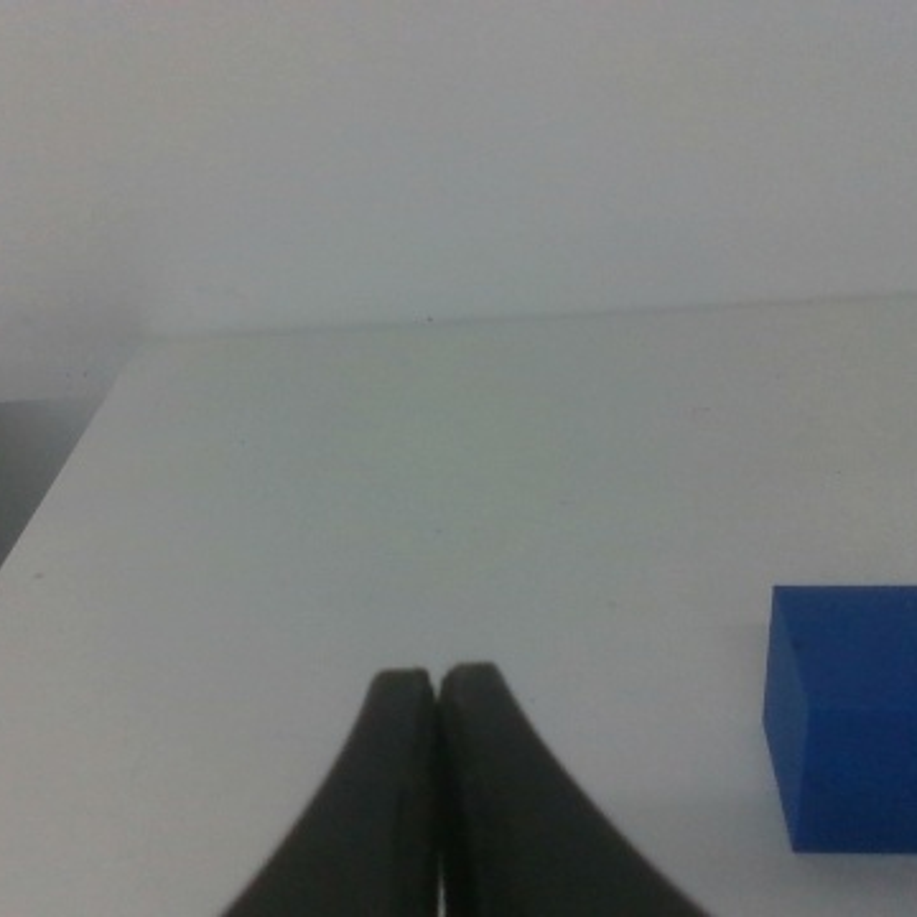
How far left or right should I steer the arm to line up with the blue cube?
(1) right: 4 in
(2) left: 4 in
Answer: 1
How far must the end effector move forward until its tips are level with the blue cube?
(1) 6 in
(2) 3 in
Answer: 1
